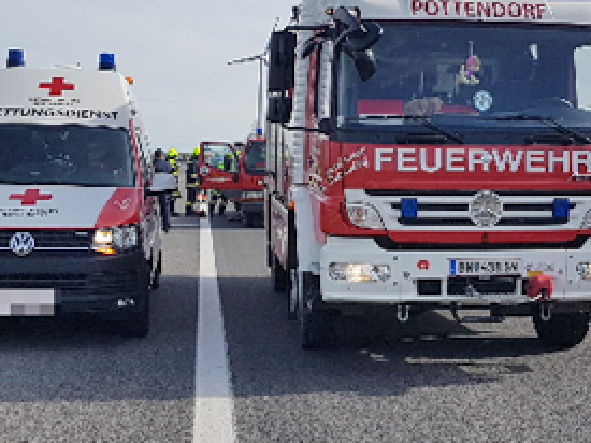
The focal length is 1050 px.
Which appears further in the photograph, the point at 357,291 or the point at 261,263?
the point at 261,263

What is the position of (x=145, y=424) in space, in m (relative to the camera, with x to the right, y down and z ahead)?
(-0.84, 1.14, 5.98)

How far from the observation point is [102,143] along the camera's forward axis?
32.0ft

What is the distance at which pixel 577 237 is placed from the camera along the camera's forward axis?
7.52 metres

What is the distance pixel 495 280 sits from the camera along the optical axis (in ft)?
24.3

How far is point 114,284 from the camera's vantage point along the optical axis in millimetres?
8481

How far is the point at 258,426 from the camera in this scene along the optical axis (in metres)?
5.93

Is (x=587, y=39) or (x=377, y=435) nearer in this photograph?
(x=377, y=435)

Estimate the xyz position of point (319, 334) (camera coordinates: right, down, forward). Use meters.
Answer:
(0.18, 0.85, 8.01)

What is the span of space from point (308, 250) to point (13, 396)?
248 cm

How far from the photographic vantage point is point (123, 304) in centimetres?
851

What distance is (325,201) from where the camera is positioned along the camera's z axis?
7.50m

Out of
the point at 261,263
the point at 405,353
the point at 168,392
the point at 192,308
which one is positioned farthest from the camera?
the point at 261,263

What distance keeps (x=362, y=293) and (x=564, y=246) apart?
4.96 ft

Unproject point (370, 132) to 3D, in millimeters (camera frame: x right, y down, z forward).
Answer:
(525, -622, 7266)

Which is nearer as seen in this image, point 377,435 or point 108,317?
point 377,435

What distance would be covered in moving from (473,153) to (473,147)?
1.8 inches

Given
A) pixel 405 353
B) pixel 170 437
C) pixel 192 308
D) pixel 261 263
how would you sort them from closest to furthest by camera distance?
pixel 170 437 < pixel 405 353 < pixel 192 308 < pixel 261 263

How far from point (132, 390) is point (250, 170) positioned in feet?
69.3

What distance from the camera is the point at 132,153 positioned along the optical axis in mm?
9788

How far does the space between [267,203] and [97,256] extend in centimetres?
471

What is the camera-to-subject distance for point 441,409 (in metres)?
6.41

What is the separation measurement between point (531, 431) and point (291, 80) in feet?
11.1
